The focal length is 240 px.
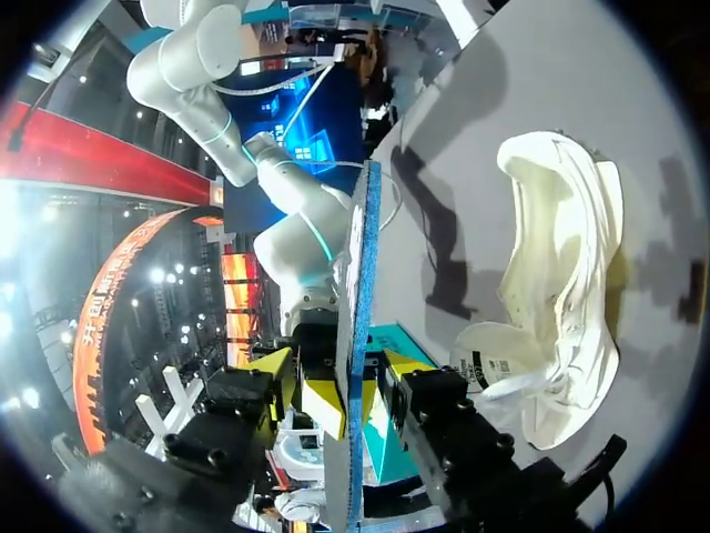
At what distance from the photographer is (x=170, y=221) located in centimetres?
420.0

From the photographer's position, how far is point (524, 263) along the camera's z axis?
14.9 cm

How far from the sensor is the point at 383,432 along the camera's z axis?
0.506 metres

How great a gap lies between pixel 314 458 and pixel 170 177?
7.595 meters

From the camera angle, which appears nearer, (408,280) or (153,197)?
(408,280)

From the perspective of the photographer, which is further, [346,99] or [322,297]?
[346,99]

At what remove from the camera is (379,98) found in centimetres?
254.3

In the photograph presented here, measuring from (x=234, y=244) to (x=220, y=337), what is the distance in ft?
9.586

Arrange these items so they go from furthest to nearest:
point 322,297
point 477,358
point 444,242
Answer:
point 444,242 → point 322,297 → point 477,358

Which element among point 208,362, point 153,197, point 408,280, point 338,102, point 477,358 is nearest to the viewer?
point 477,358

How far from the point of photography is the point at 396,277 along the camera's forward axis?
28.28 inches

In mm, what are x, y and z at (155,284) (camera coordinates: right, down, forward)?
(-4277, 455, 4018)

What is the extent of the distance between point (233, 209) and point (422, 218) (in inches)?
80.02

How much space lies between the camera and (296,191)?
0.382 m

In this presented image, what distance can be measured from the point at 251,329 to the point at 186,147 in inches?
227.92

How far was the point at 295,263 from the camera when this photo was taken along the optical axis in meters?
0.338

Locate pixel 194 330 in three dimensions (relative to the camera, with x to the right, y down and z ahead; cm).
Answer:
(-432.3, 188.3, 555.2)

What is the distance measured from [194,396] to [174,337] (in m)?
1.620

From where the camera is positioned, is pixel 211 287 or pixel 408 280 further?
pixel 211 287

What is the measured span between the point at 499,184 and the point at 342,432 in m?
0.328

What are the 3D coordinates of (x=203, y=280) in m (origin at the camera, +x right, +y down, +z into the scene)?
(-4.261, 0.472, 6.140)

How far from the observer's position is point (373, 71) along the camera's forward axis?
7.569 ft

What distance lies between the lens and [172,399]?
153.01 inches
